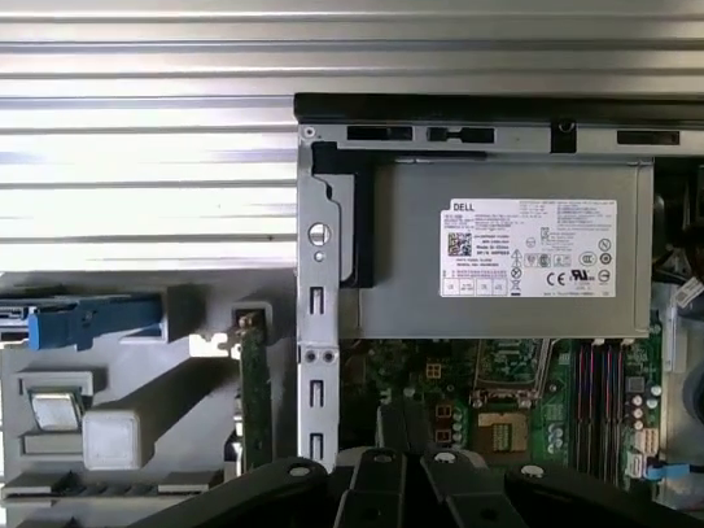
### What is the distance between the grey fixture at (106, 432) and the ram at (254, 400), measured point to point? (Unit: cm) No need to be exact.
Approx. 10 cm.

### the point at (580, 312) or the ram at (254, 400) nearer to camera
The point at (580, 312).

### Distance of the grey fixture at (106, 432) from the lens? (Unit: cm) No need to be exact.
Approx. 24 cm.

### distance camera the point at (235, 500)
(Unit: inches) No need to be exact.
Approx. 4 in.

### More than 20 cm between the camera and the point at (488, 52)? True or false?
True.

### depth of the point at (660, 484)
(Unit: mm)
Approx. 374 mm.

